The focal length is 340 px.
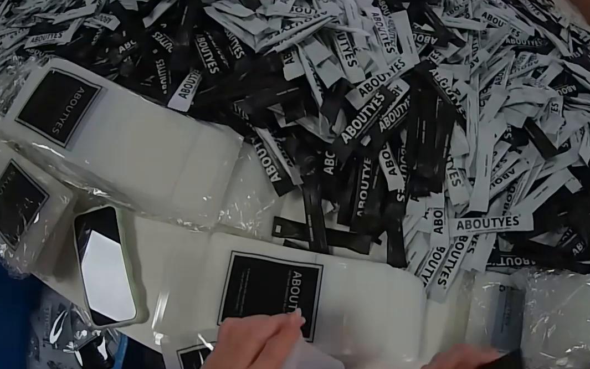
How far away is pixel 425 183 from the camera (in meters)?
0.400

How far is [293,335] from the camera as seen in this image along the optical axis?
0.774 feet

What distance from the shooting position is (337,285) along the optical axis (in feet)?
1.152

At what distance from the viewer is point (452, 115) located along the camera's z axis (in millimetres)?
408

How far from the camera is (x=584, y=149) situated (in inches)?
13.73

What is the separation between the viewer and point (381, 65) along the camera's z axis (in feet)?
1.347

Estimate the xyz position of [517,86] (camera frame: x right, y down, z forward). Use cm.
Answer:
(32.0, -14.4, 40.3)

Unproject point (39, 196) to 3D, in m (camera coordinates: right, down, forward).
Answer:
(-0.320, 0.017, 0.333)

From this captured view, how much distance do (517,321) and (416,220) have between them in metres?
0.187

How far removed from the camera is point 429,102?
0.422m

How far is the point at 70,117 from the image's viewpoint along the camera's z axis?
329 millimetres

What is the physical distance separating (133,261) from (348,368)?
0.934ft

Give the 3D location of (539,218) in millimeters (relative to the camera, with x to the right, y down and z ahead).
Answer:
(311, 46, 352)

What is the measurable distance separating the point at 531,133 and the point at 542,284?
8.14 inches

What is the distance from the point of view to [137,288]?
1.221ft
